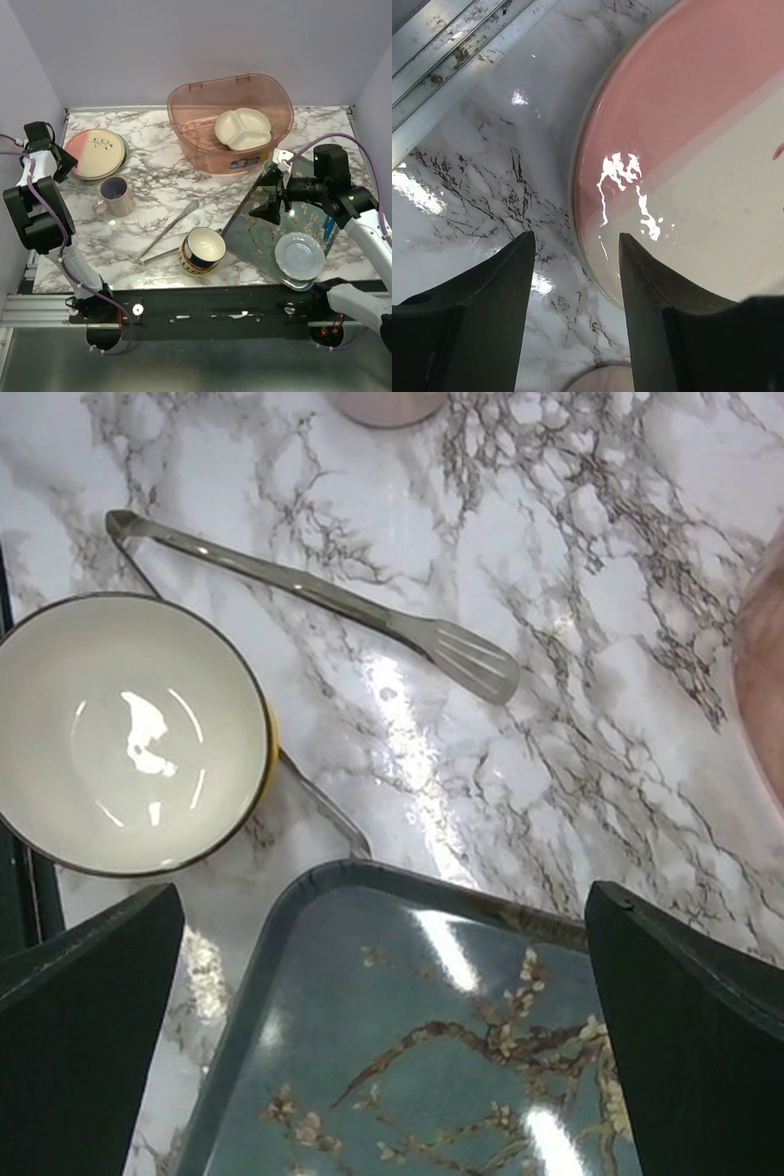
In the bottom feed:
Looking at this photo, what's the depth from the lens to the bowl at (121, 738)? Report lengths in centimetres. approximately 29.5 cm
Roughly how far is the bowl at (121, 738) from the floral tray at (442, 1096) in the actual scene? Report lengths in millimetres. approximately 219 mm
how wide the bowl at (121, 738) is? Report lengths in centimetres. approximately 11.3 cm
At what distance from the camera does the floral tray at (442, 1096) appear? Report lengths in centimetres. approximately 34.4 cm
